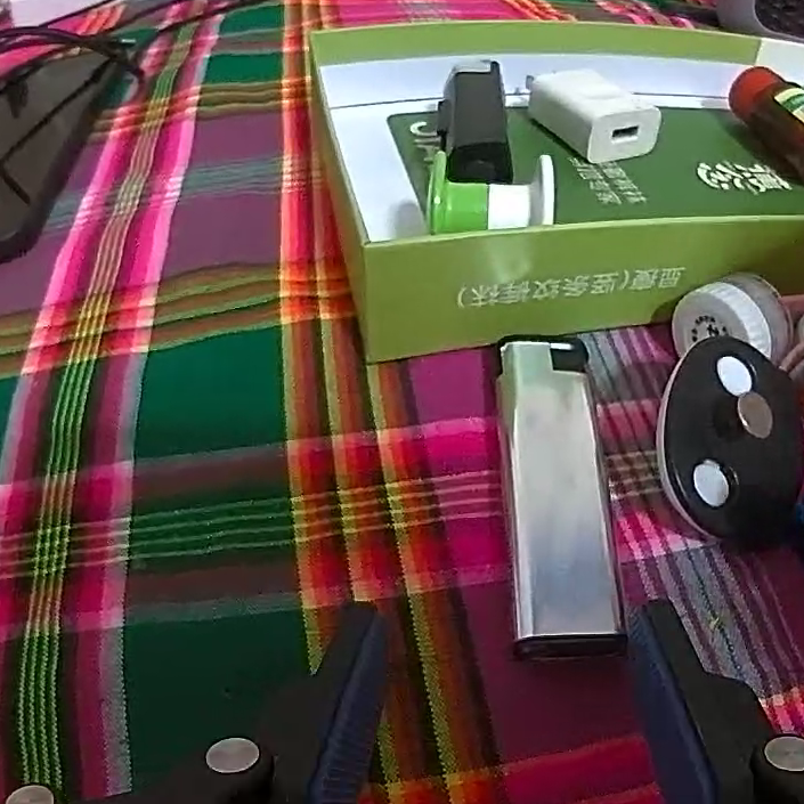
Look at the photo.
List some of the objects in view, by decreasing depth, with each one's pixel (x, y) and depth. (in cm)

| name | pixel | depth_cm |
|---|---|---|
| white charger | [600, 121] | 22.3 |
| black plastic part | [471, 120] | 19.6 |
| black plastic part | [567, 352] | 16.3 |
| silver lighter | [566, 595] | 12.6 |
| black plastic part | [566, 647] | 12.2 |

